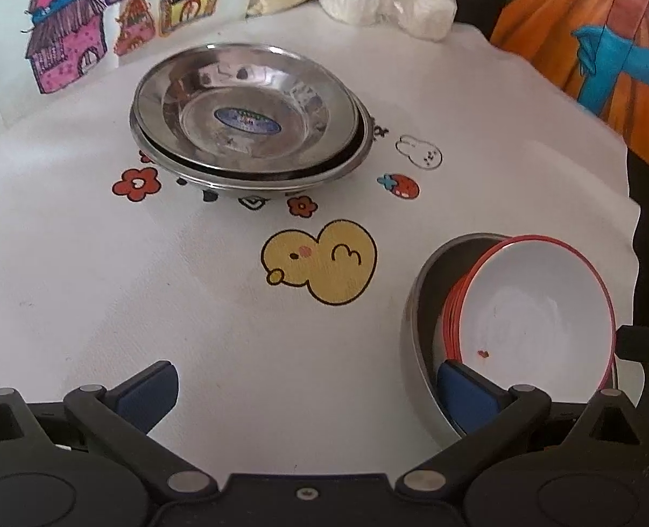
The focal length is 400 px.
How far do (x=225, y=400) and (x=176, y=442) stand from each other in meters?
0.031

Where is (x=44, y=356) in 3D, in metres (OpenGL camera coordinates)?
(-0.138, -0.046, -0.160)

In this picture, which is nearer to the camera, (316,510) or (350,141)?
(316,510)

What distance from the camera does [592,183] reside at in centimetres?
37.6

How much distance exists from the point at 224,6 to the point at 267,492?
469mm

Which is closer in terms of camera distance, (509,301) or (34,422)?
(34,422)

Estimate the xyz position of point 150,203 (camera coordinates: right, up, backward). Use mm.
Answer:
(-106, 37, -229)

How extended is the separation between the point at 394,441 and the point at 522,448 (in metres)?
0.117

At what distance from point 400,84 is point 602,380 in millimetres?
348

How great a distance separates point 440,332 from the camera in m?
0.162

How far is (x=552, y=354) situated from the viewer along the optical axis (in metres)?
0.161

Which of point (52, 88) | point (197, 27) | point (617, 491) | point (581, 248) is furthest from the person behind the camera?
point (197, 27)

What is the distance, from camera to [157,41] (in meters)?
0.332

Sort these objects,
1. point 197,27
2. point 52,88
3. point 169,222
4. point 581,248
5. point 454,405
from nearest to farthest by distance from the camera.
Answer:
point 454,405, point 169,222, point 52,88, point 581,248, point 197,27

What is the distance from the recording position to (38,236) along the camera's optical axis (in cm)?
19.6

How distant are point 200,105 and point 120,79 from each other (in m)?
0.098

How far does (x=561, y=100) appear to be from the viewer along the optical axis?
51.5 cm

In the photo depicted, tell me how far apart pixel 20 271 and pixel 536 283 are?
0.272 metres

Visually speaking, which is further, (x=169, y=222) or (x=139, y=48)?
(x=139, y=48)

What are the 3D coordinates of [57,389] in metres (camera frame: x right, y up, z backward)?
(-0.126, -0.060, -0.154)

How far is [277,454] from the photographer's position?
0.164 metres

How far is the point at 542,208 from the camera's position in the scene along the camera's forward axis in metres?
0.322

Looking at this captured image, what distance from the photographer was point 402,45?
46.6 cm
